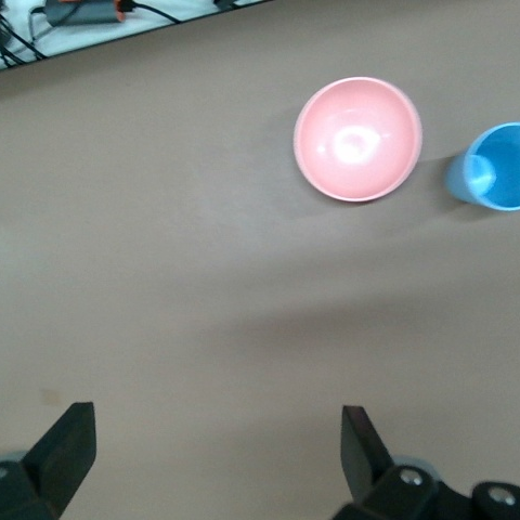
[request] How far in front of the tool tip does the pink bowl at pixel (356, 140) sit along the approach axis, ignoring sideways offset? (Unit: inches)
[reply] 14.3 in
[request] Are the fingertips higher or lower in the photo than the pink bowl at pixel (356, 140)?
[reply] lower
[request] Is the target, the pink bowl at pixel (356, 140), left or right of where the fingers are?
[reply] right
